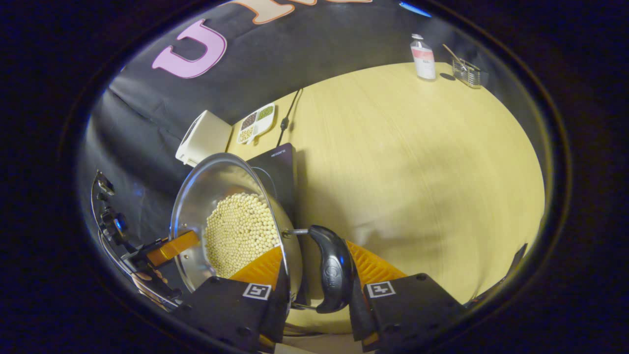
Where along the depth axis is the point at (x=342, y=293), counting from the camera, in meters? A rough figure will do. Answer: approximately 0.07 m
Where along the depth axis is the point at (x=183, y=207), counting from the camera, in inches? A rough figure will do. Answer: approximately 9 in
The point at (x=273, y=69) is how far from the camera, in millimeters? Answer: approximately 374 mm
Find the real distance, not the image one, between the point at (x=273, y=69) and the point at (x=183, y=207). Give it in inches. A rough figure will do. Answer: approximately 20 in
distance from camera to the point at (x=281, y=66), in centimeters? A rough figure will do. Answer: approximately 37 cm
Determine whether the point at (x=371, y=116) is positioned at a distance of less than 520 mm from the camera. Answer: yes
